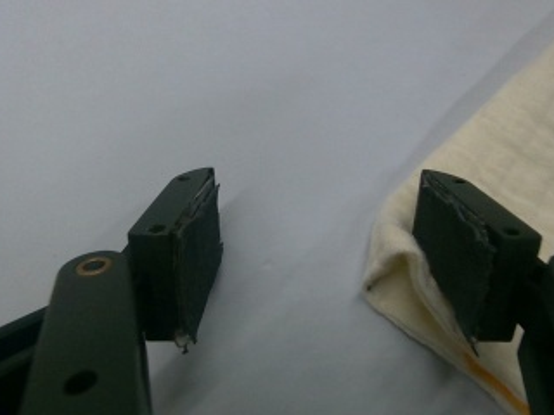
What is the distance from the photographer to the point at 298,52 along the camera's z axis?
0.471 ft

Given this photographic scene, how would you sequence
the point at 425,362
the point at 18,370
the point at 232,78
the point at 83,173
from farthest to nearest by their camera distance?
1. the point at 232,78
2. the point at 83,173
3. the point at 425,362
4. the point at 18,370

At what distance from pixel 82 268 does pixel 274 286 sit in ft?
0.157

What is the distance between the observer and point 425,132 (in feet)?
0.415

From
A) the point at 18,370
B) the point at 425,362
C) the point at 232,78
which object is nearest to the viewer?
the point at 18,370

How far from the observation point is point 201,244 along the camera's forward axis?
0.263ft

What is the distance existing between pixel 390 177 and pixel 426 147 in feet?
0.060

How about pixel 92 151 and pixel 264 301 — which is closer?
pixel 264 301

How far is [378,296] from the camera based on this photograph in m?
0.093

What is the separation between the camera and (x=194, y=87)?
0.440ft

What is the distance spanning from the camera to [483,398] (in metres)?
0.080

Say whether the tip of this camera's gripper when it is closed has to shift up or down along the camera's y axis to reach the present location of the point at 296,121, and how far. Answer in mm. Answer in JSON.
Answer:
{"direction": "up", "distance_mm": 36}

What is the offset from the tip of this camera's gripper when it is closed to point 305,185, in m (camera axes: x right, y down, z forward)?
(-0.006, -0.013, 0.004)

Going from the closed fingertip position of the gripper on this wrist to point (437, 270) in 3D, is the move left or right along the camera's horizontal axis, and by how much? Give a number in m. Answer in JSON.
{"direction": "right", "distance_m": 0.022}

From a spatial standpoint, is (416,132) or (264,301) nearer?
(264,301)

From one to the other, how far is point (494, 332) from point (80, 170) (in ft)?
0.387

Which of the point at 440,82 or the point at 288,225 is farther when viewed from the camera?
the point at 440,82

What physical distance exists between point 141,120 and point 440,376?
117 mm

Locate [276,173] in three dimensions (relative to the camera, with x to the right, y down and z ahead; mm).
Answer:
(0, -11, 117)

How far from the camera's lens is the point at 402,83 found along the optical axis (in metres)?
0.137

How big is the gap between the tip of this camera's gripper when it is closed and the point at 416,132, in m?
0.048

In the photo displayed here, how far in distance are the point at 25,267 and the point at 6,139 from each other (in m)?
0.047

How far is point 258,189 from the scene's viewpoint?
4.53 inches

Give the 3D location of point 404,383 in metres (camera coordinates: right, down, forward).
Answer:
(0.031, 0.043, 0.090)

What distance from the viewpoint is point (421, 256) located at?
3.45 inches

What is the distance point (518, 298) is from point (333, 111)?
0.084 meters

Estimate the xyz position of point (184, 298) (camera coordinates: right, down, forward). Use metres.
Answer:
(-0.017, 0.017, 0.071)
